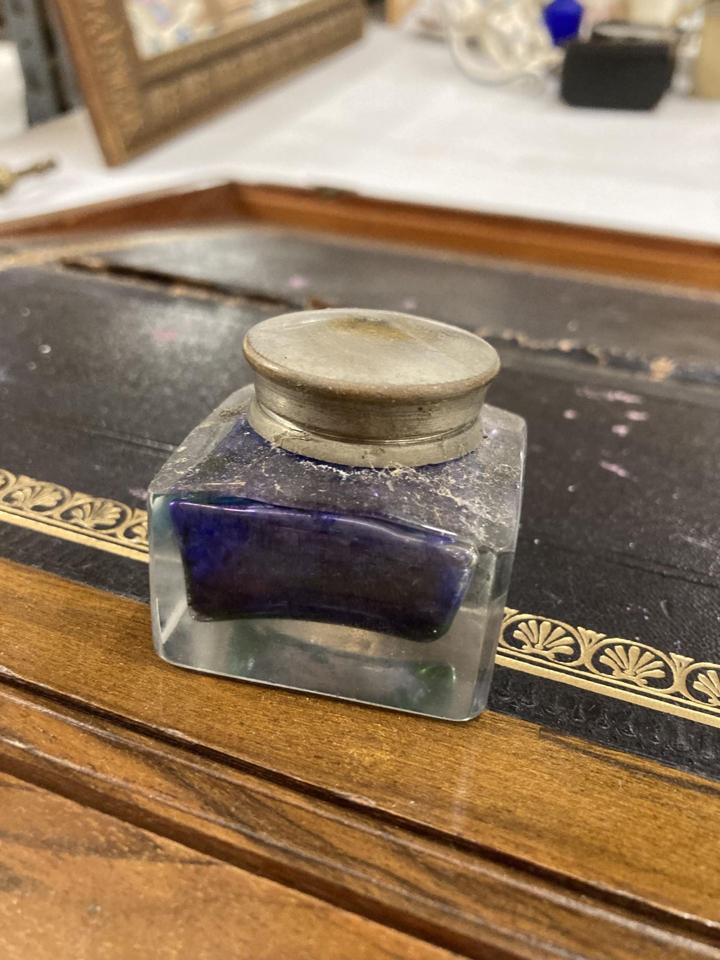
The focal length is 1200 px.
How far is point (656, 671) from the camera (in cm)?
19.2
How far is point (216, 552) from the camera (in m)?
0.178
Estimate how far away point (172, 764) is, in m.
0.173
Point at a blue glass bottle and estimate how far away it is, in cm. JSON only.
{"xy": [346, 517], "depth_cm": 17.0}
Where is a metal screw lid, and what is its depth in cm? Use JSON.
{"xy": [368, 386], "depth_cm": 16.7}
